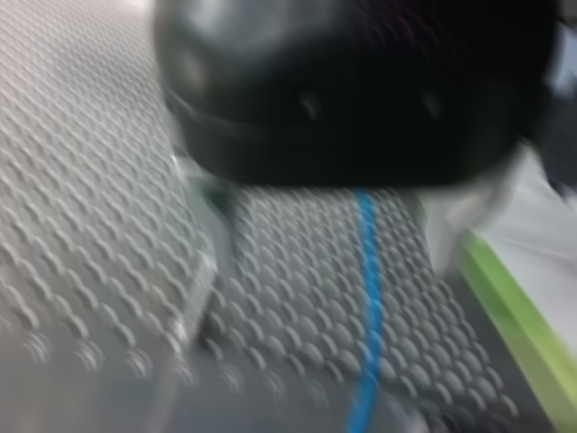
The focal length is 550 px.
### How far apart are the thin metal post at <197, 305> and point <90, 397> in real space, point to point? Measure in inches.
approximately 2.3 inches

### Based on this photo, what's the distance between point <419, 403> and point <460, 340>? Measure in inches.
approximately 3.1 inches

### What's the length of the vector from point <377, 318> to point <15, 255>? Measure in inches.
approximately 7.6 inches

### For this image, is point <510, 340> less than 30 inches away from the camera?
yes

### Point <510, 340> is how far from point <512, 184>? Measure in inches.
approximately 17.3 inches

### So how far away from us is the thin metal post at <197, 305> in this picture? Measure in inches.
approximately 9.6 inches

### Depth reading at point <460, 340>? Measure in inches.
approximately 13.0 inches

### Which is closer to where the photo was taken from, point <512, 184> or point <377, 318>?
point <377, 318>

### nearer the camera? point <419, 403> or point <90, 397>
point <90, 397>

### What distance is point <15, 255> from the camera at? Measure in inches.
approximately 10.4 inches

